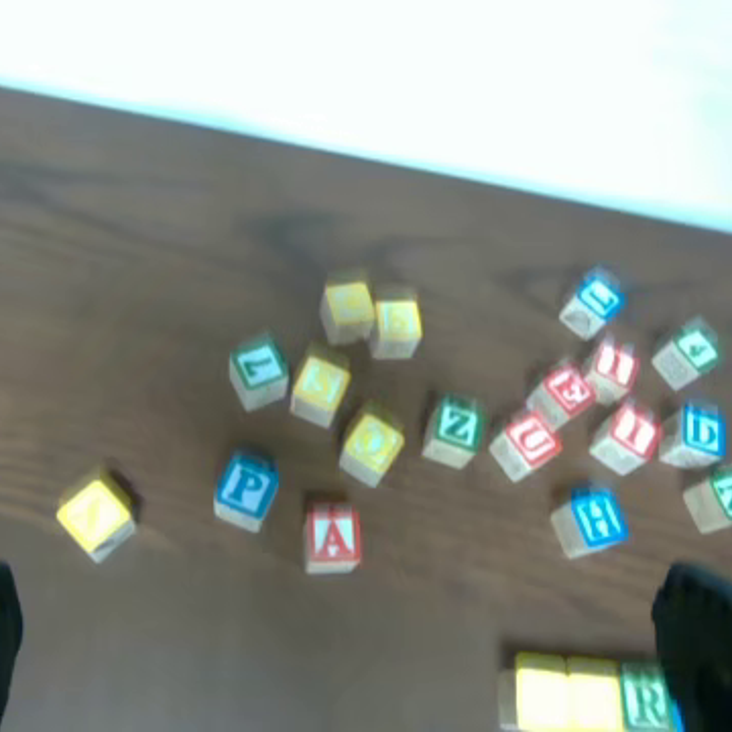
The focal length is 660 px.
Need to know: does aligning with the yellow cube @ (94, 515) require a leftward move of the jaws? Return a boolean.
True
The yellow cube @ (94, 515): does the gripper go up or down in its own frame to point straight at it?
Down.
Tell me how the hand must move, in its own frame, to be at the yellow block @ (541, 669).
Right by 5 inches, down by 9 inches and forward by 7 inches.
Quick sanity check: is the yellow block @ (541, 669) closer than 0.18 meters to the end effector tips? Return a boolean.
False
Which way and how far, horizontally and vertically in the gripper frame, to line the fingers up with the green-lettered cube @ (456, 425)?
Right by 3 inches and down by 6 inches.
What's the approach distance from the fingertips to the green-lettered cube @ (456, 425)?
12 inches.
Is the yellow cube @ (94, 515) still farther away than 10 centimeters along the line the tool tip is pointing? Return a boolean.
True
